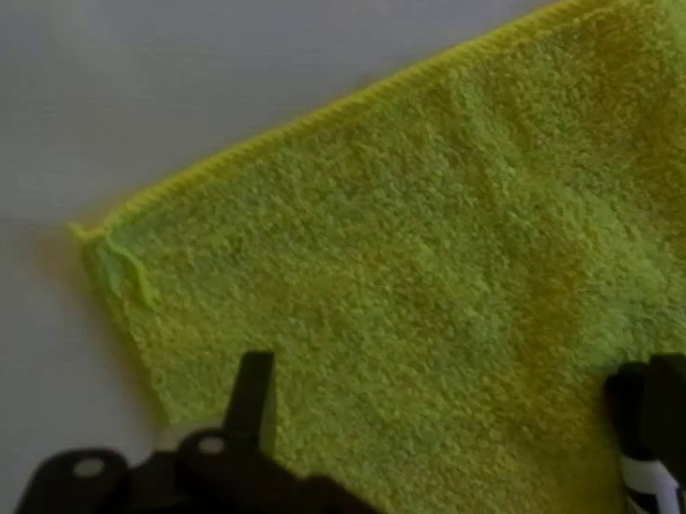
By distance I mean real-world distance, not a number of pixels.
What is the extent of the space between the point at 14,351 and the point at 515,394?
0.163 metres

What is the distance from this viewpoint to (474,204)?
0.692ft

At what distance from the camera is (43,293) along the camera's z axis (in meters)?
0.218

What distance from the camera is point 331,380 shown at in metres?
0.220

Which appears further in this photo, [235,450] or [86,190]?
[86,190]

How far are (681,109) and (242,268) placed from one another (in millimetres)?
139

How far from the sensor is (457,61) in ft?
0.667

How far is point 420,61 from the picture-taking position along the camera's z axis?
0.205 meters

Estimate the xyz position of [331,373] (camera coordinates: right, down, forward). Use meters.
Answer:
(-0.004, 0.038, 0.220)

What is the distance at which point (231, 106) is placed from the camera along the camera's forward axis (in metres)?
0.208

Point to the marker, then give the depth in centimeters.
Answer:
[652, 492], 21.8 centimeters

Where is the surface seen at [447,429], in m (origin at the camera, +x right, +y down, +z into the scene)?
(0.034, 0.057, 0.225)

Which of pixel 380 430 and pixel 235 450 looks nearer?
pixel 235 450

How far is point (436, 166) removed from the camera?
20.9cm

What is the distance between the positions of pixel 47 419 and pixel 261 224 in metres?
0.099

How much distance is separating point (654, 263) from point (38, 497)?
0.603 feet

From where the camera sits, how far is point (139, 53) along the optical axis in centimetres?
20.4
